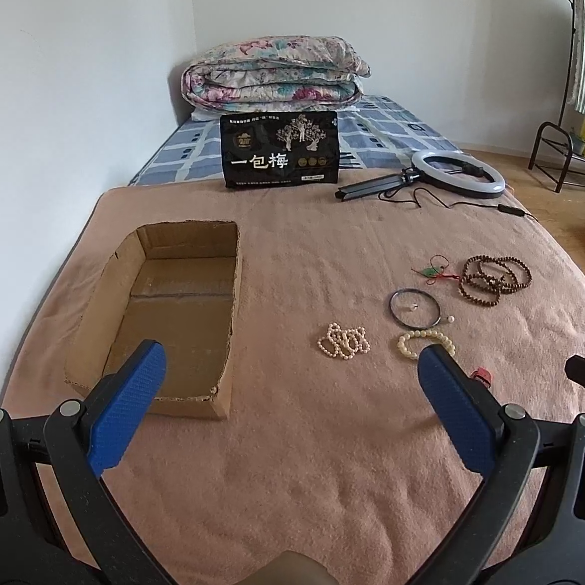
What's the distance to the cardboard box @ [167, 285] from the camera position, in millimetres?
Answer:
The cardboard box @ [167, 285] sits 402 millimetres from the camera.
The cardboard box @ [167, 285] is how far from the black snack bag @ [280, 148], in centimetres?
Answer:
The direct distance between the black snack bag @ [280, 148] and the cardboard box @ [167, 285] works out to 34.8 centimetres.
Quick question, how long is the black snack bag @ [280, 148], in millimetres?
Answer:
The physical length of the black snack bag @ [280, 148] comes to roughly 235 millimetres.
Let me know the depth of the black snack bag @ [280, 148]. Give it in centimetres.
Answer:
The black snack bag @ [280, 148] appears at a camera distance of 58.4 centimetres.
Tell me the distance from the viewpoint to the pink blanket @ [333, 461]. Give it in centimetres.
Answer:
Measured from the camera, the pink blanket @ [333, 461] is 23.5 centimetres away.
